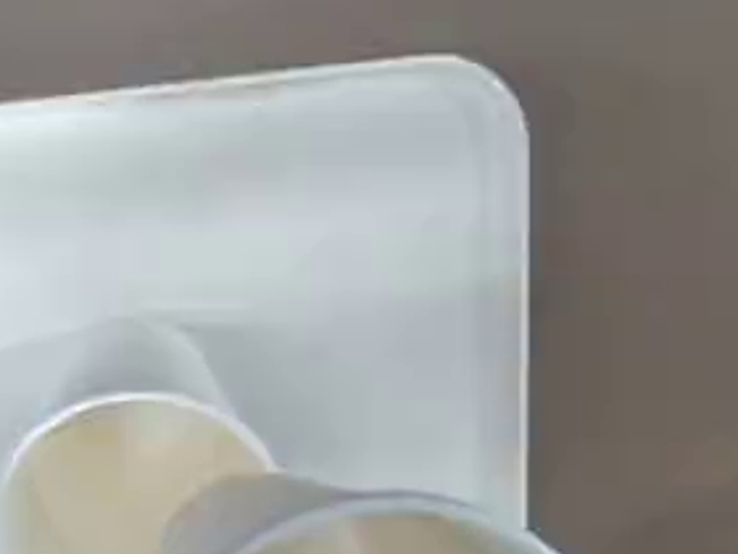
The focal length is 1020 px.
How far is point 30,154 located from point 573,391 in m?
0.218

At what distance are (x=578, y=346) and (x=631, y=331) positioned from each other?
20mm

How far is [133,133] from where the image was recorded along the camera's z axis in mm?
337

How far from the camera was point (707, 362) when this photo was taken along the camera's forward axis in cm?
40.8

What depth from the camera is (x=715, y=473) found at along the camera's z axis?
42.2 centimetres

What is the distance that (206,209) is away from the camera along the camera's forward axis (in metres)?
0.349

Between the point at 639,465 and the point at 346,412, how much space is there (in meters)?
0.121

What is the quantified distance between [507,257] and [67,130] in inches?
6.29

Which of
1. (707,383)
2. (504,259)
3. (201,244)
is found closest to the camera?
(201,244)

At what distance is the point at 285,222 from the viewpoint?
1.168 feet

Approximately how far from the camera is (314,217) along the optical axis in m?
0.358

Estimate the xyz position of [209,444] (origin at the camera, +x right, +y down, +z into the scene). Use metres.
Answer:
(-0.058, 0.061, 0.363)

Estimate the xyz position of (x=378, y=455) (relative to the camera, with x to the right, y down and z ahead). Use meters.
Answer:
(0.003, 0.067, 0.386)

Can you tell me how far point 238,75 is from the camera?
0.343 meters

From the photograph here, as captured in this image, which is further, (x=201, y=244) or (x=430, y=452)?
(x=430, y=452)

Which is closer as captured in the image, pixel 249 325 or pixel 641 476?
pixel 249 325

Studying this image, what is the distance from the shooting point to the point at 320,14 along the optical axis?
34.4cm

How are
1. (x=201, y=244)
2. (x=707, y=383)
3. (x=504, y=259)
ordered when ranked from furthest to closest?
(x=707, y=383), (x=504, y=259), (x=201, y=244)

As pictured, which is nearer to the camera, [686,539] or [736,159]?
[736,159]

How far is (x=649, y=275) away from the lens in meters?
0.394

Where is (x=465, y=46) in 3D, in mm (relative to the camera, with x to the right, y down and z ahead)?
(31, -76, 357)

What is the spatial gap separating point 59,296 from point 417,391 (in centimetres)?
13.5

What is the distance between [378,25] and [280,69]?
35mm
